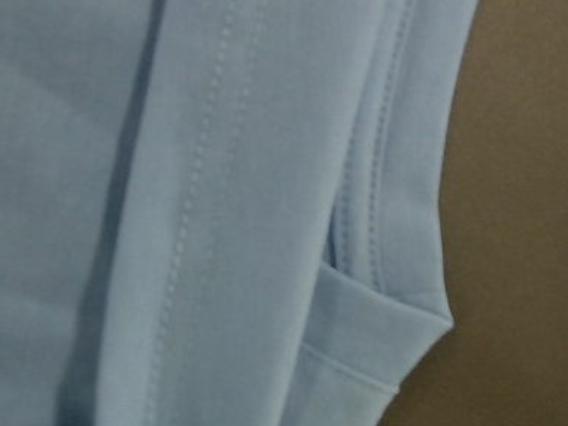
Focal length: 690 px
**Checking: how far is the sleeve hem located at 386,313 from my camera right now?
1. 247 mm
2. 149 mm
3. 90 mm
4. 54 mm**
2

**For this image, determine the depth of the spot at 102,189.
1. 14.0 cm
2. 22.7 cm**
1

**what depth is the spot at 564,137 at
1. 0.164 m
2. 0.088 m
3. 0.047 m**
1

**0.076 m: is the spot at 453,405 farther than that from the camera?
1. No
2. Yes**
2

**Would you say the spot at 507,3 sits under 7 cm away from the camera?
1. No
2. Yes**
1

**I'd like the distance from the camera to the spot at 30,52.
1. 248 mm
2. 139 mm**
2

